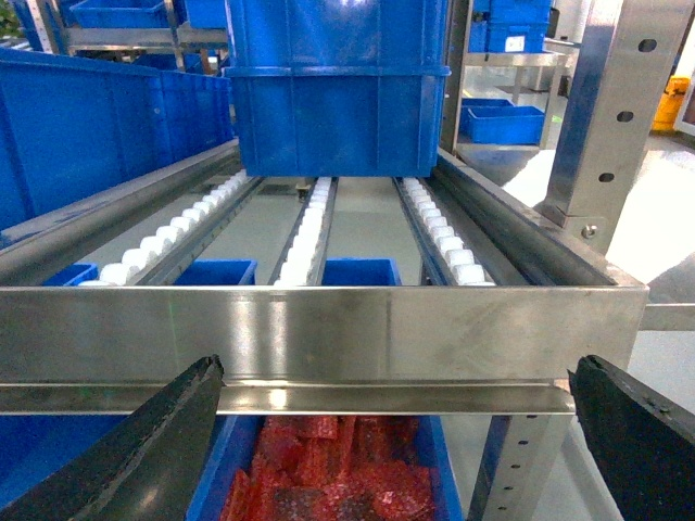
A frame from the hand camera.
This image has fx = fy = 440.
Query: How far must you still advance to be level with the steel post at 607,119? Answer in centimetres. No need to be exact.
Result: 27 cm
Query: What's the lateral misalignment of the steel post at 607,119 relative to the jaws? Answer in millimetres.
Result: 181 mm right
